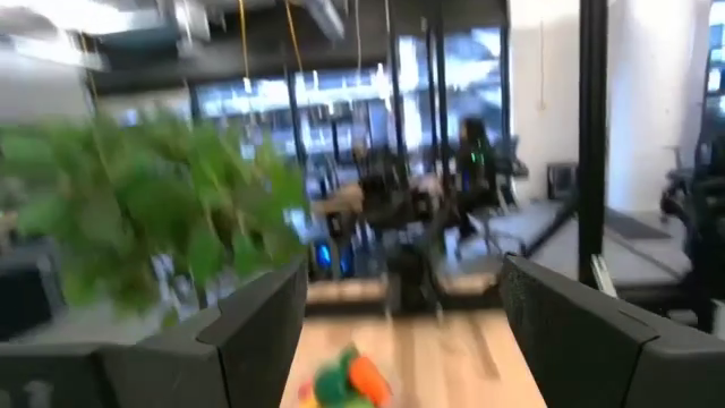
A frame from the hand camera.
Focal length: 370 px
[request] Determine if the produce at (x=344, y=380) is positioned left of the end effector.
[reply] yes
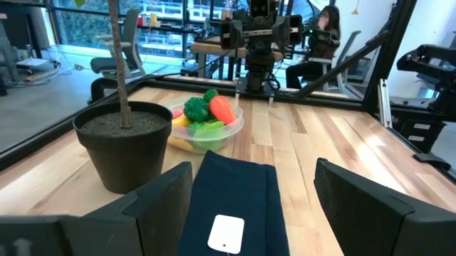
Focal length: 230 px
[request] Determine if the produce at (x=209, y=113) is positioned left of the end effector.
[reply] yes
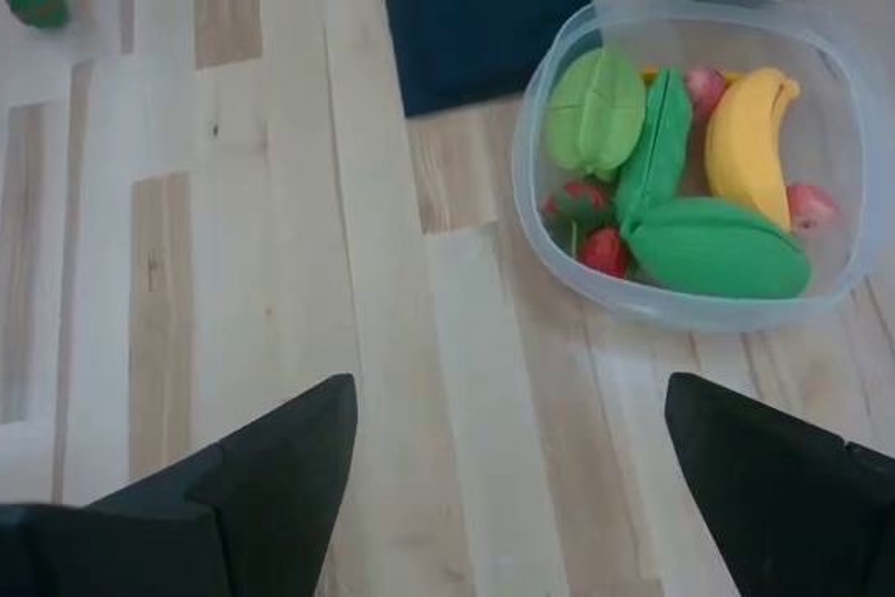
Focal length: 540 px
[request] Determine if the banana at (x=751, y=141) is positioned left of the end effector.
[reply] no
